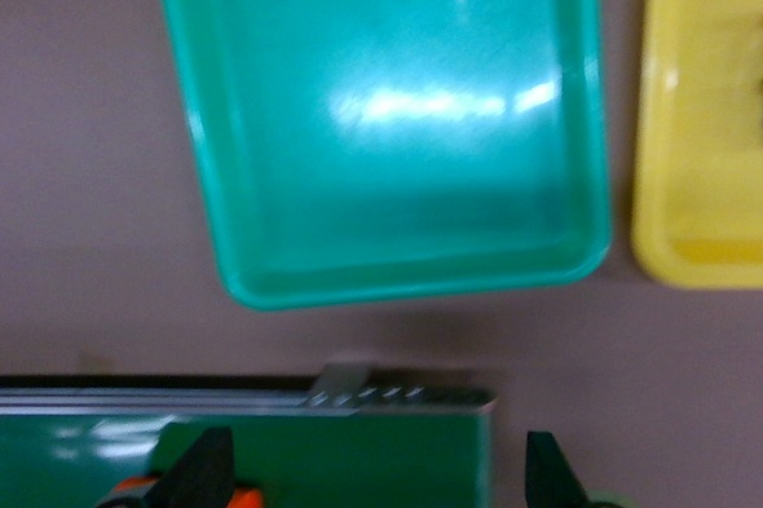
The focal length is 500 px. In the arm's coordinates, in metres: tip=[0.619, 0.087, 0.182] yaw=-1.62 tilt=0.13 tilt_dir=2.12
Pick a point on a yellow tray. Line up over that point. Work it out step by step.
Yellow tray: at (724, 233)
Going straight down, the gripper lands at: (428, 296)
Offset right in the picture ≈ 0.191 m
Offset up in the picture ≈ 0.045 m
Picture right, in the arm's axes = (cos(yaw), sin(yaw)) = (cos(-1.62), sin(-1.62)) = (-0.049, -0.999)
Picture up, in the arm's axes = (-sin(yaw), cos(yaw)) = (0.999, -0.049)
Move = offset right * picture right + offset up * picture up = 0.191 * (-0.049, -0.999) + 0.045 * (0.999, -0.049) = (0.036, -0.193) m
Target = tip + move = (0.619, 0.087) + (0.036, -0.193) = (0.655, -0.106) m
Length of the move = sqrt(0.036^2 + (-0.193)^2) = 0.196 m
Lined up already (within 0.02 m)? 0.196 >= 0.02, so no
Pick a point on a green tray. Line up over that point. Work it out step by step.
Green tray: at (400, 116)
Going straight down, the gripper lands at: (428, 296)
Offset right in the picture ≈ -0.017 m
Offset up in the picture ≈ 0.121 m
Picture right, in the arm's axes = (cos(yaw), sin(yaw)) = (cos(-1.62), sin(-1.62)) = (-0.049, -0.999)
Picture up, in the arm's axes = (-sin(yaw), cos(yaw)) = (0.999, -0.049)
Move = offset right * picture right + offset up * picture up = -0.017 * (-0.049, -0.999) + 0.121 * (0.999, -0.049) = (0.122, 0.011) m
Target = tip + move = (0.619, 0.087) + (0.122, 0.011) = (0.741, 0.098) m
Length of the move = sqrt(0.122^2 + 0.011^2) = 0.122 m
Lined up already (within 0.02 m)? 0.122 >= 0.02, so no
